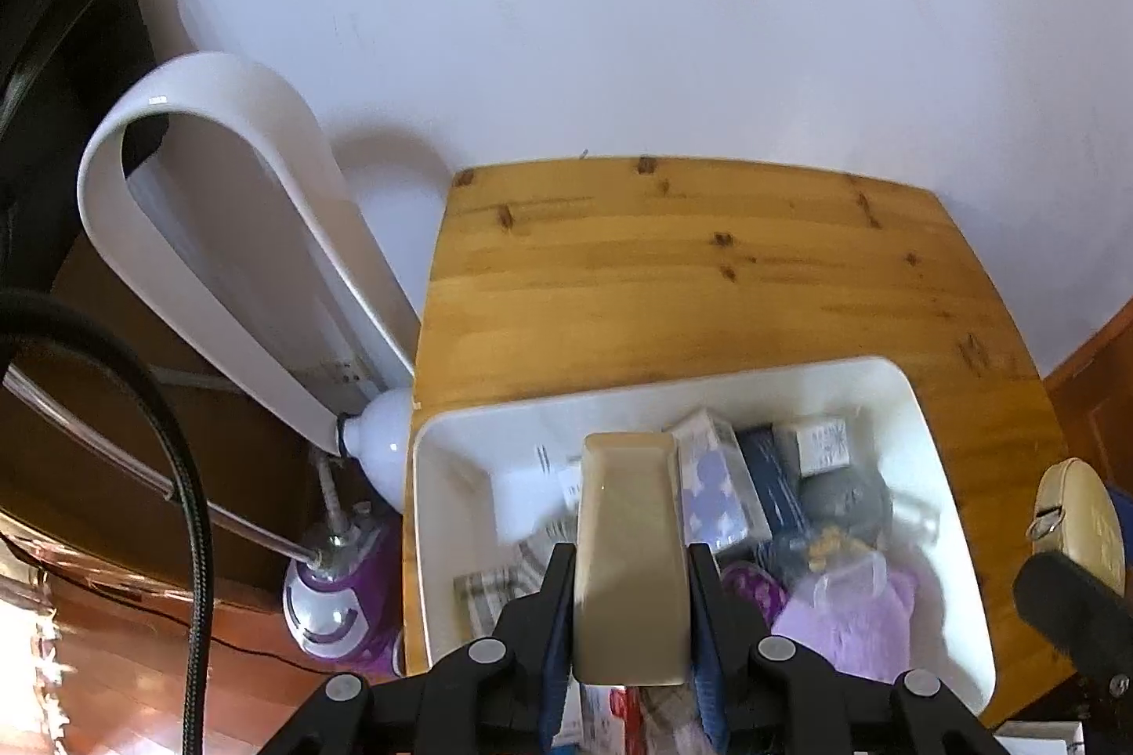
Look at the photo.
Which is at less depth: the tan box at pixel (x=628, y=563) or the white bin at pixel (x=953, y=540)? The tan box.
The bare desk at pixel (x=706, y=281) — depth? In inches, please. 16.0 inches.
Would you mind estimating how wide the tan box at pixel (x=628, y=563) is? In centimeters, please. 2.3 centimeters.
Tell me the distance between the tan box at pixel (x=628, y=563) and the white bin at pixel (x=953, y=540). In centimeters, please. 25.3 centimeters.
